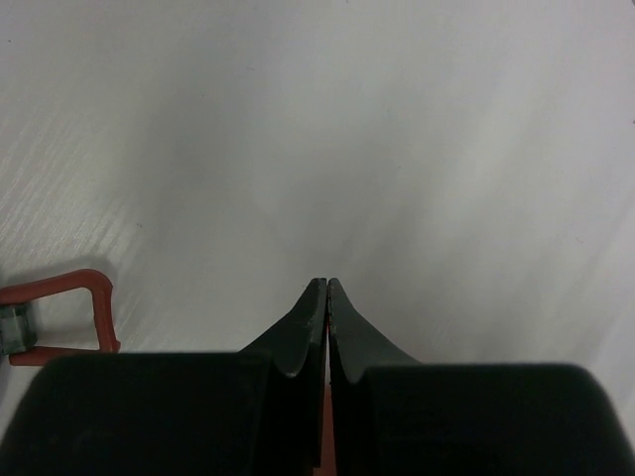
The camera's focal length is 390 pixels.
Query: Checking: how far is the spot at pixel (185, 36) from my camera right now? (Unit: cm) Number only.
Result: 14.5
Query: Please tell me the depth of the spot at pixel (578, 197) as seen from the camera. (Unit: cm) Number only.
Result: 24.3
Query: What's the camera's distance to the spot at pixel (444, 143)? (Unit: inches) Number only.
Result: 7.7
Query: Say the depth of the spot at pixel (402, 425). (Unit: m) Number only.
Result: 0.030
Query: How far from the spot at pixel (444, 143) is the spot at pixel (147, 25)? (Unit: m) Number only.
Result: 0.141
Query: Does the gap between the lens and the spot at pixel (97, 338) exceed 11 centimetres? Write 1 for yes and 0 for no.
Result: 1
